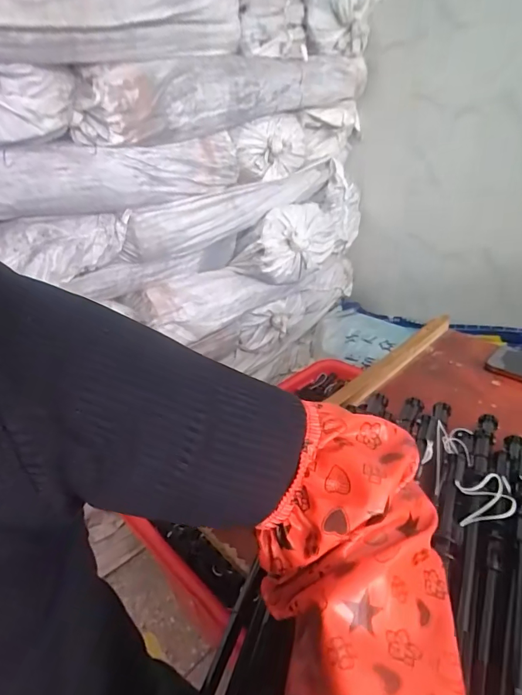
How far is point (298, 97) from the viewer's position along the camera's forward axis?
3.784ft

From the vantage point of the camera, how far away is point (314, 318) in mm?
1610

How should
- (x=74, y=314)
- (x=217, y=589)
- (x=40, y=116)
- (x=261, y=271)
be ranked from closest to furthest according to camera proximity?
(x=74, y=314), (x=217, y=589), (x=40, y=116), (x=261, y=271)

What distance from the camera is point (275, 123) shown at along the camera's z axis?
3.759 feet

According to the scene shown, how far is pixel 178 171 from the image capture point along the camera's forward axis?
985mm

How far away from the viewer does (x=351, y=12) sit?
1143mm

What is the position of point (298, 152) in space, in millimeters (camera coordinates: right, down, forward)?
(108, -565, 1249)

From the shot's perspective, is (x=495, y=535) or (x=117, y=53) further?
(x=117, y=53)

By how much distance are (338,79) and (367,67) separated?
0.321ft

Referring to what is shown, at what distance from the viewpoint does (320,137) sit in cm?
130.9

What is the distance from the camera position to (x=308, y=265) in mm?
1296

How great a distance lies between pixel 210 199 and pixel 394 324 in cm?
86.2

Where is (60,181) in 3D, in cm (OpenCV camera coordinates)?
(-38.5, -31.9, 82.8)

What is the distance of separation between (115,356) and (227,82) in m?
0.973

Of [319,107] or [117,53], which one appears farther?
[319,107]

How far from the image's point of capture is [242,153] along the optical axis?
1091 mm

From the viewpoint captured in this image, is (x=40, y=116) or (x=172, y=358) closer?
(x=172, y=358)

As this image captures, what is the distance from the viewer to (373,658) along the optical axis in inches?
7.69

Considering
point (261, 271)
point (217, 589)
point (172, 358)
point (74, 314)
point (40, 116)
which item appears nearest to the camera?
point (74, 314)

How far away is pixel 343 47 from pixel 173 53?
61.5 cm

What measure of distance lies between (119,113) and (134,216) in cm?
20.3

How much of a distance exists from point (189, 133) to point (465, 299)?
1.225 metres

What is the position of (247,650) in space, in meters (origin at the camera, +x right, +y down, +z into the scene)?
(-0.010, 0.223, 0.317)
